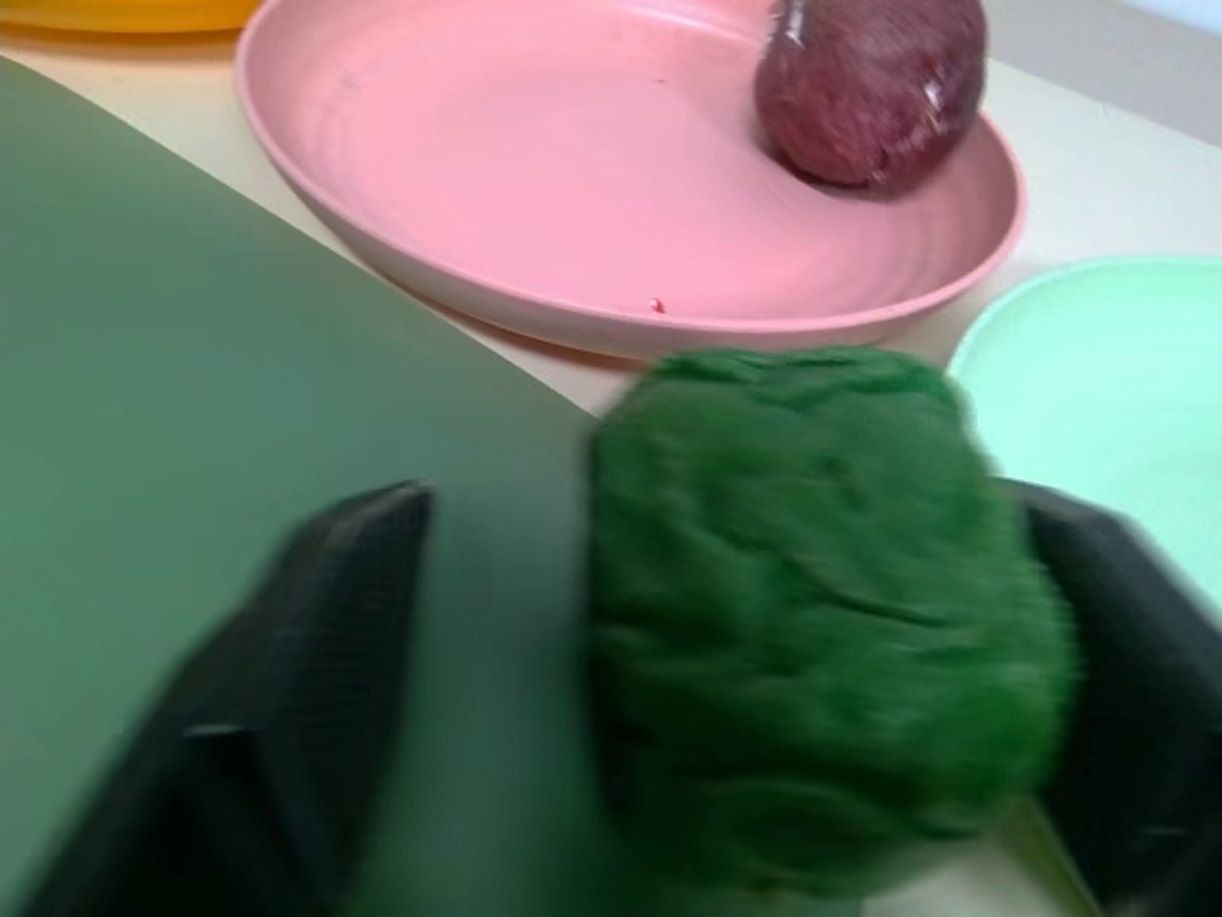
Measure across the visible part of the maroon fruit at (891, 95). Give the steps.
Real span ≈ 5.7 cm
Edges: (757, 95), (980, 95)
Span in pixels = 980 - 757 = 223 px
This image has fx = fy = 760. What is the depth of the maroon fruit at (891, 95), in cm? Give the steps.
Depth = focal length * real span / span in pixels = 760 * 5.7 / 223 = 19.4 cm
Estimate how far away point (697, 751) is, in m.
0.06
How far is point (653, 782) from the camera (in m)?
0.07
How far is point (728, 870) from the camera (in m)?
0.07
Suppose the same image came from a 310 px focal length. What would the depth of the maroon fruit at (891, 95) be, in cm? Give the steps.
Depth = focal length * real span / span in pixels = 310 * 5.7 / 223 = 7.9 cm
